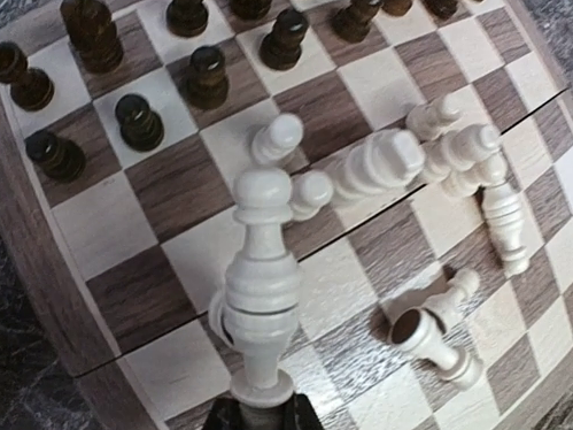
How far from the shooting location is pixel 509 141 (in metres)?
0.167

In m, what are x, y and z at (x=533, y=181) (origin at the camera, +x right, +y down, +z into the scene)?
(0.122, -0.016, 0.169)

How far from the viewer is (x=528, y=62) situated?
0.177 meters

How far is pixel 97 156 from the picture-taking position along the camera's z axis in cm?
12.9

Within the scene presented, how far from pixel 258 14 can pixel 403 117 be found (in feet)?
0.237

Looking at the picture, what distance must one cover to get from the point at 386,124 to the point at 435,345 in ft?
0.287

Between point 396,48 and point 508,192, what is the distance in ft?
0.255

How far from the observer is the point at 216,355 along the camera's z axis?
0.433 ft

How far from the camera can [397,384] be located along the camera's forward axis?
0.475ft

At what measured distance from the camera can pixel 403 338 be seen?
5.23 inches

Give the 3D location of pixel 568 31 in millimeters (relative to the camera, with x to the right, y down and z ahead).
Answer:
(222, -137, 229)

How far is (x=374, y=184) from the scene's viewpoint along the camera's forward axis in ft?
0.339

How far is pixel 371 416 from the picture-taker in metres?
0.141

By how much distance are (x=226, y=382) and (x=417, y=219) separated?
96mm

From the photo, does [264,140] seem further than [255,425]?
Yes

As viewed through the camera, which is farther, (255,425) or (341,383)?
(341,383)

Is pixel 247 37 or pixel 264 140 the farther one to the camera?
pixel 247 37

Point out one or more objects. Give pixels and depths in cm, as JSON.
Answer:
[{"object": "board", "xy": [21, 259], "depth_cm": 12.0}]
